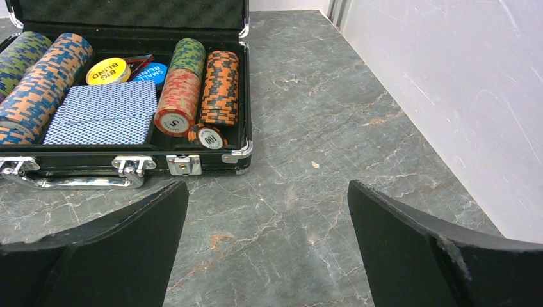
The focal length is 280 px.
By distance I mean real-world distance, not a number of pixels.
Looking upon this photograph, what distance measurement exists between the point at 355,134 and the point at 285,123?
0.09 meters

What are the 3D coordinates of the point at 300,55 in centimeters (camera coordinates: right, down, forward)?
(4.8, -15.5, 43.4)

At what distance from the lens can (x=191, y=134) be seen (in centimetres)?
26.5

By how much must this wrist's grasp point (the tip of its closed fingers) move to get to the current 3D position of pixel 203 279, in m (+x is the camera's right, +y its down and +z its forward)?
(-0.050, 0.080, 0.063)

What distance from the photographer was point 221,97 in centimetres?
29.2

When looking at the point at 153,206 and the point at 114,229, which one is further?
the point at 153,206

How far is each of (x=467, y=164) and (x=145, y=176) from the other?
1.153 ft

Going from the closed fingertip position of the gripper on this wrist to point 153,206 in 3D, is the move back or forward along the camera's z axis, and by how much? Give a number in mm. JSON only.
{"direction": "back", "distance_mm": 44}

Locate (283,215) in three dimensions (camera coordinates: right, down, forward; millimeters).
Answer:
(13, 56, 254)

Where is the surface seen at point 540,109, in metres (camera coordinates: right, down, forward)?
(0.240, -0.041, 0.244)

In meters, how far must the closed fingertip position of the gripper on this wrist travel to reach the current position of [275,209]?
0.11

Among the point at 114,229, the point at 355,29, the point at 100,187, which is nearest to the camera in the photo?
the point at 114,229

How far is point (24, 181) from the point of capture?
232 mm

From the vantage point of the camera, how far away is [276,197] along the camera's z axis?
0.27 m

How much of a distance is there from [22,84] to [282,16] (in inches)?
16.18

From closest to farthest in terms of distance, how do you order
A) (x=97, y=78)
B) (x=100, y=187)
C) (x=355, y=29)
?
(x=100, y=187)
(x=97, y=78)
(x=355, y=29)

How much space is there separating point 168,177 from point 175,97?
0.08 meters

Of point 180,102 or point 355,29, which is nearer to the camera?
point 180,102

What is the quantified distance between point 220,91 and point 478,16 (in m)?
0.28

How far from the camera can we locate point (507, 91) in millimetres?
267

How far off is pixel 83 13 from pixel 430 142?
0.49 meters

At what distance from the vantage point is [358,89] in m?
0.39

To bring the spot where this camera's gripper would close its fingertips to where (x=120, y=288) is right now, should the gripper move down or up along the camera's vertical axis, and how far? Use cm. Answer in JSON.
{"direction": "down", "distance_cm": 2.4}

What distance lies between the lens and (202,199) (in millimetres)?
257

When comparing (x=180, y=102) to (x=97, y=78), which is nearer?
(x=180, y=102)

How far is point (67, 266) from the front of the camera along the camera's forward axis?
6.2 cm

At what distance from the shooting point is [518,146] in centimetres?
26.4
